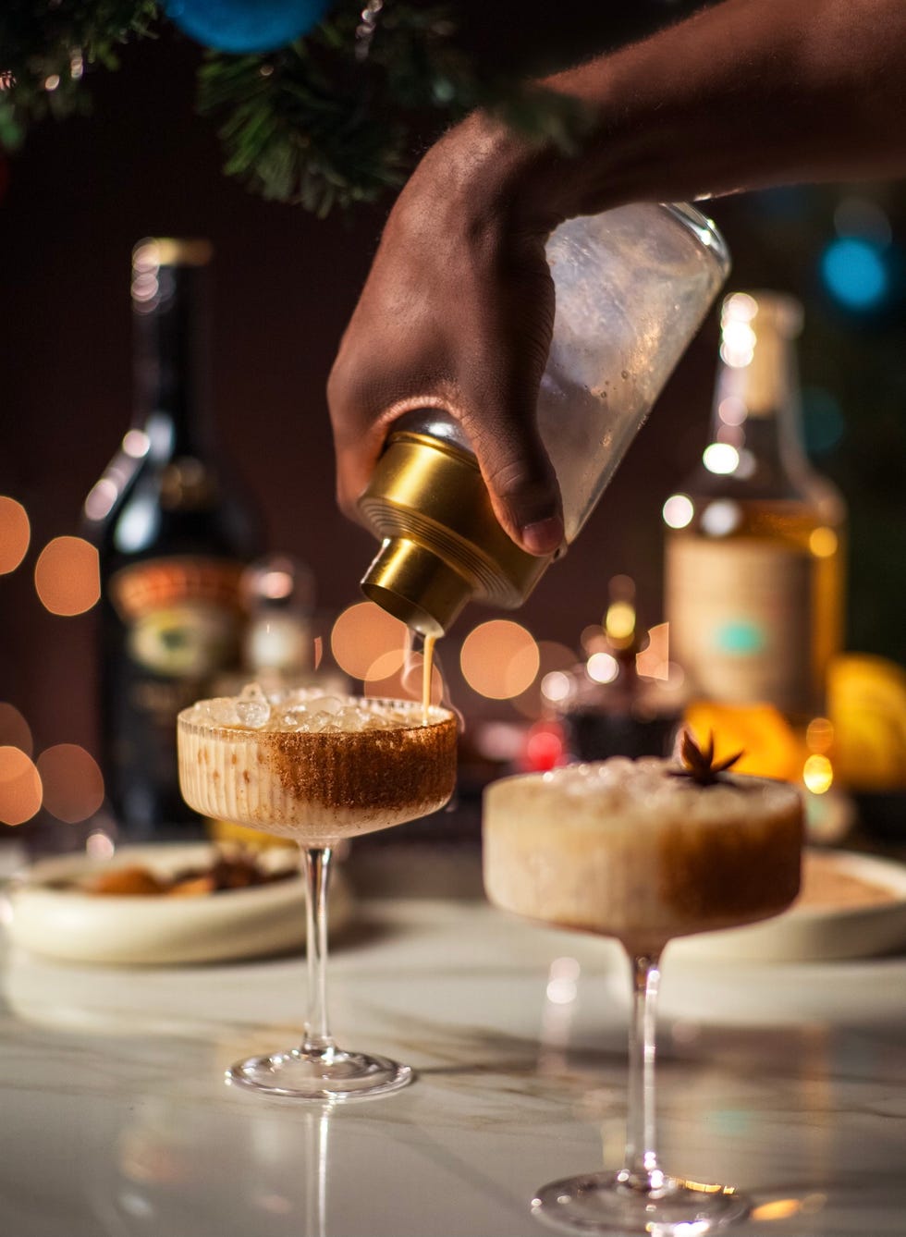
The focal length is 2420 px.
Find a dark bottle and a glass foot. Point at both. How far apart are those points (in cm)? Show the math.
Dark bottle: at (164, 551), depth ≈ 141.4 cm
Glass foot: at (321, 1075), depth ≈ 90.6 cm
Offset across the image ≈ 24.2 cm
Depth offset = 141.4 - 90.6 = 50.8 cm
Straight-line distance = √(offset across the image² + depth offset²) = √(24.2² + 50.8²) = 56.3 cm
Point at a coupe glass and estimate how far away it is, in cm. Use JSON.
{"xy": [314, 807], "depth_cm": 85.4}
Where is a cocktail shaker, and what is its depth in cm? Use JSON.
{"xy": [578, 414], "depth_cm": 88.3}
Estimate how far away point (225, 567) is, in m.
1.406
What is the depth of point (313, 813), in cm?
85.6
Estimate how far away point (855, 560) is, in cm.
174.7
